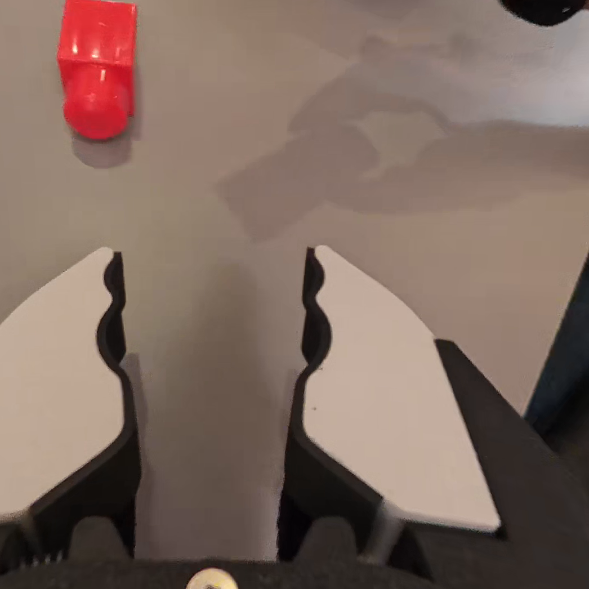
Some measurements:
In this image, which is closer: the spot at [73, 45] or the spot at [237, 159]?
spot at [73, 45]

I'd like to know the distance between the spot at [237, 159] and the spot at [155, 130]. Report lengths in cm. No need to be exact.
4

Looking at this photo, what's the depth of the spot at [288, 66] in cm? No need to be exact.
25

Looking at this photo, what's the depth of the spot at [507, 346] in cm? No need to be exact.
23

